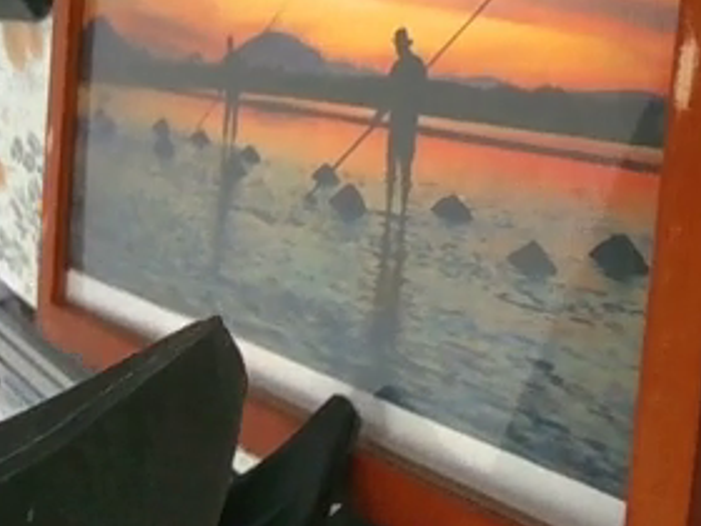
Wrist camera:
[request] Of the point at (8, 462) and the point at (612, 31), which sits deeper in the scene? Reply in plain English.
[reply] Measured from the camera, the farther of the point at (8, 462) and the point at (612, 31) is the point at (612, 31).
[request] What's the z-distance of the point at (494, 374) from the camera? Reply in plain English.
[reply] The depth of the point at (494, 374) is 340 mm.
[request] Of the point at (474, 517) and the point at (657, 3), is the latter farther from the camera? Answer yes or no.
[reply] No
[request] does the camera sit more than 410 mm from the point at (557, 3)
Answer yes or no.
[reply] No
[request] How far is the point at (614, 63) from me, looking through this camera? Reply in plain English.
[reply] From the viewpoint of this photo, the point at (614, 63) is 292 mm away.
